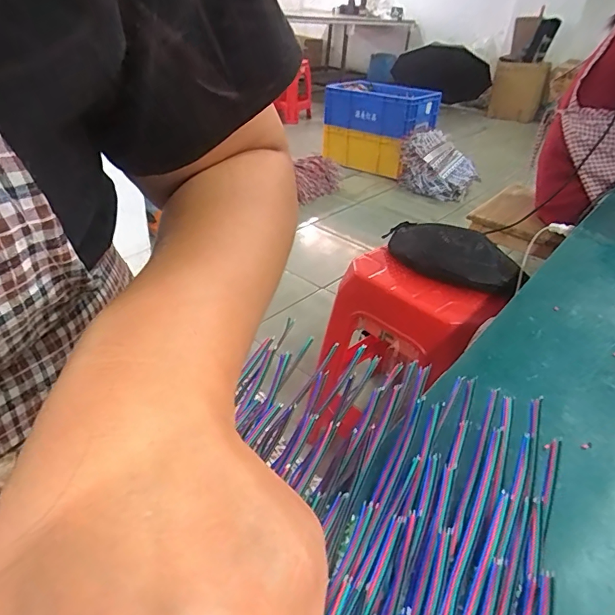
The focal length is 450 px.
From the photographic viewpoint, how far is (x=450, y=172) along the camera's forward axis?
2.48 meters

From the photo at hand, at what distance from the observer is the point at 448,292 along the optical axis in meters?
0.81

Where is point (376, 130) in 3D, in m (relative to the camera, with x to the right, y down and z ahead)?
(0.394, -1.008, 2.577)

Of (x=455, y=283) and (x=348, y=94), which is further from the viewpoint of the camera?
(x=348, y=94)

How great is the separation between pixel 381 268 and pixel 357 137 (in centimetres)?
213.5

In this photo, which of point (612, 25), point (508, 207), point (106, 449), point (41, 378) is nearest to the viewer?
point (106, 449)

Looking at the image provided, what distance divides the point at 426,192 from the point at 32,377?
2.56 m

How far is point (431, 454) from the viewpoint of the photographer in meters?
0.21

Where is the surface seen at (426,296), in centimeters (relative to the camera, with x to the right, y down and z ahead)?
(21.4, -2.0, 81.6)

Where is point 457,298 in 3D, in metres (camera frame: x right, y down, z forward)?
(0.262, -0.016, 0.790)

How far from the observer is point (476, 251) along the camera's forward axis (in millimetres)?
857

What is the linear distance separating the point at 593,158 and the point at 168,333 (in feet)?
4.01

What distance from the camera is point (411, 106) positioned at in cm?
250.2

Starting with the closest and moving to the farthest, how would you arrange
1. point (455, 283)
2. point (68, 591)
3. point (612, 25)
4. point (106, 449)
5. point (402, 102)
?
point (68, 591)
point (106, 449)
point (455, 283)
point (612, 25)
point (402, 102)

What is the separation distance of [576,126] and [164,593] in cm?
127.2

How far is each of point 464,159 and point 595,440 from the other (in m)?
2.56

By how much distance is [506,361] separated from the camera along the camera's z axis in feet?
1.00

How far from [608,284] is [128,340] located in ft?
1.36

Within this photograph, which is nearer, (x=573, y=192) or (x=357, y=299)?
(x=357, y=299)

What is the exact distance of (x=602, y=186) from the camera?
105.8cm

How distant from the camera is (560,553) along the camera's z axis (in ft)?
0.64

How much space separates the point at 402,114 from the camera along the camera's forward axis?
2.50 metres

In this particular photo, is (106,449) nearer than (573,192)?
Yes
